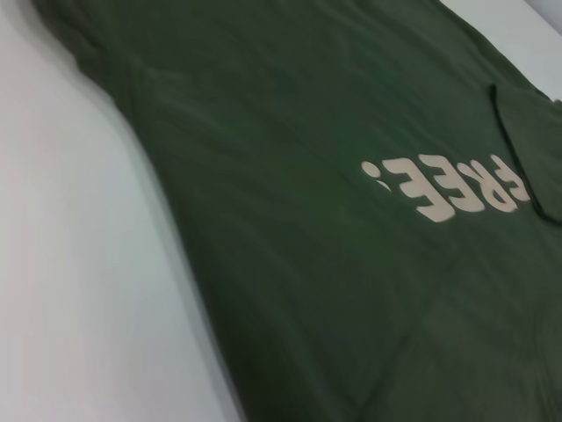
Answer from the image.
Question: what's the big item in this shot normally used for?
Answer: wearing as clothing

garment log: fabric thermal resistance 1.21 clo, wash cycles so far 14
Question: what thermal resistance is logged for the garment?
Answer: 1.21 clo

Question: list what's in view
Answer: dark green garment with printed lettering, white surface

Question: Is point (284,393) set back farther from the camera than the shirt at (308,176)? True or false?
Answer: False

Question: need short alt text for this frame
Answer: Dark green printed garment lying on a white surface

